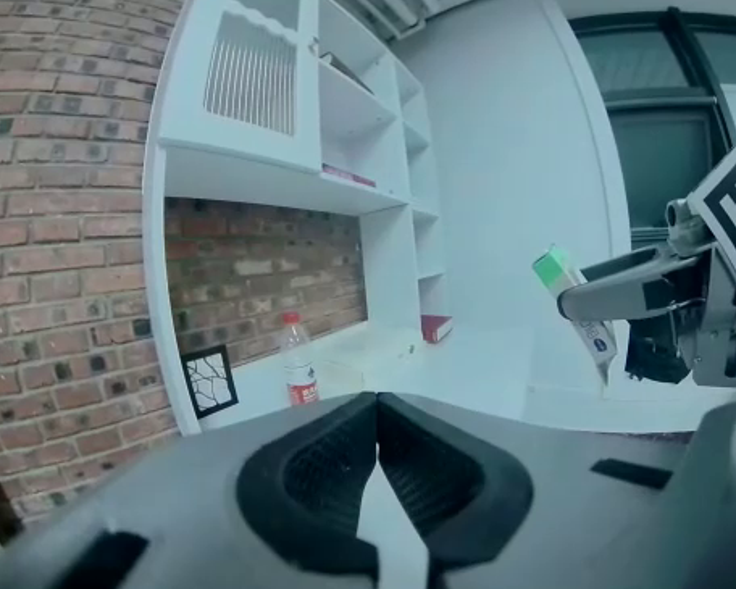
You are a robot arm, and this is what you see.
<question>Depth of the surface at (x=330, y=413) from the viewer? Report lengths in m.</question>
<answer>0.091 m.</answer>
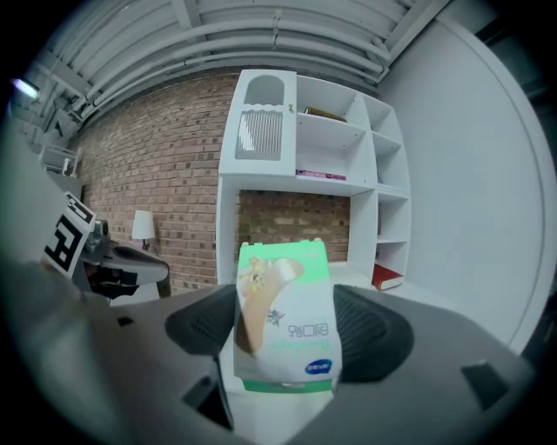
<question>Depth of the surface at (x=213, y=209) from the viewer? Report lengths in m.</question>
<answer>0.777 m.</answer>
